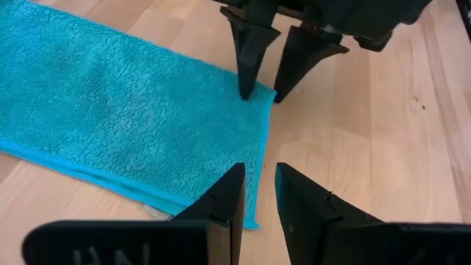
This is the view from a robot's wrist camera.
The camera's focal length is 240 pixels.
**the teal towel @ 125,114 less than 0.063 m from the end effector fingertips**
No

